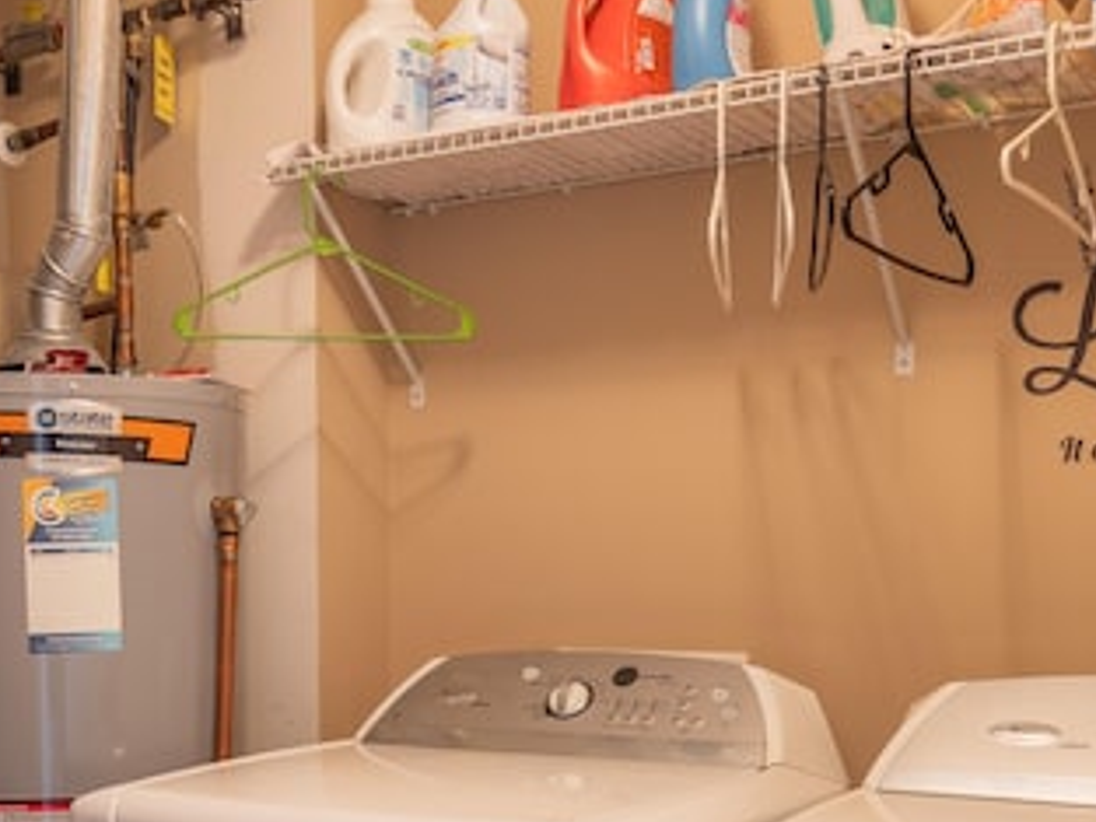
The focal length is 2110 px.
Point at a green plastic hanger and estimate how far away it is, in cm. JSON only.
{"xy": [362, 278], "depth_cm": 250.5}
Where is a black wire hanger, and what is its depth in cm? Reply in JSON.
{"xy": [936, 190], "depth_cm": 217.5}
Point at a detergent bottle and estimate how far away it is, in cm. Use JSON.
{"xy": [618, 19], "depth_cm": 222.3}
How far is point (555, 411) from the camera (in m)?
2.479
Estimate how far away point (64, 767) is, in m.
2.220
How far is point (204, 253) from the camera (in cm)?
256.5
